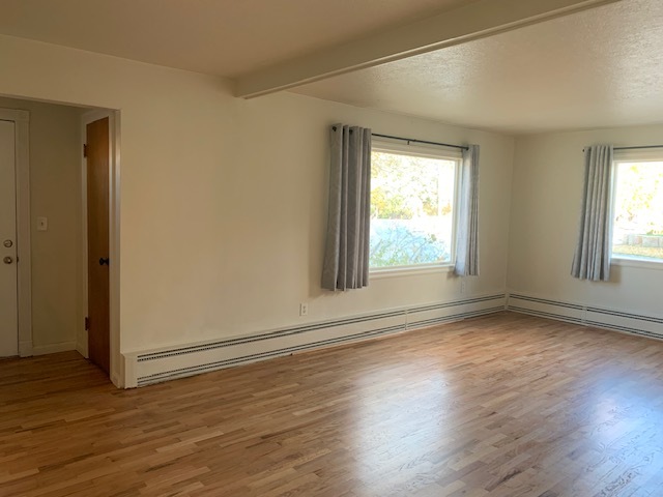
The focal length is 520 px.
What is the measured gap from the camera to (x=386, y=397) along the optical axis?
386 centimetres

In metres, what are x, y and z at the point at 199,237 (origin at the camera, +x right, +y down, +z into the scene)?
(-1.05, -0.09, 4.18)

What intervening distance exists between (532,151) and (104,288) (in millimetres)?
5449

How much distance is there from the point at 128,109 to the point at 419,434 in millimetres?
2970

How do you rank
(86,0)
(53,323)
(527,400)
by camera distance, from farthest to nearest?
(53,323) > (527,400) > (86,0)

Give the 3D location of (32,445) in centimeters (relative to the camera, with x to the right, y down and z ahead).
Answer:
(-168, 111, 295)

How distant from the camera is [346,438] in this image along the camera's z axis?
3156mm

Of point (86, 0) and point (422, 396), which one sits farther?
point (422, 396)

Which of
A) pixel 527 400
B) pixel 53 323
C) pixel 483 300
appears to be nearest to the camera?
pixel 527 400

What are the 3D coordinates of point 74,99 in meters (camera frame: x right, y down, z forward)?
(-1.73, -1.00, 3.51)

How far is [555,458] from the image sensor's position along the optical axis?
9.77ft

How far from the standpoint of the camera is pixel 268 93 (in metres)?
3.98

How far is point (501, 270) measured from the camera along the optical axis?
718cm

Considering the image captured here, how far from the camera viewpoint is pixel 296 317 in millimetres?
4879

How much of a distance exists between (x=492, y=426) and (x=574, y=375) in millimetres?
1520

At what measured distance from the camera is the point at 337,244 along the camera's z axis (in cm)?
493

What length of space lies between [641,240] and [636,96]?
7.47 ft

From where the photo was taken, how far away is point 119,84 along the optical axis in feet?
12.1

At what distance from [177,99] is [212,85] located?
0.32 meters

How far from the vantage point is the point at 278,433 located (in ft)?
10.5

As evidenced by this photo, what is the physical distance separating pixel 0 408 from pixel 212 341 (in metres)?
1.50

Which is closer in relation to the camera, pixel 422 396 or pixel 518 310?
pixel 422 396
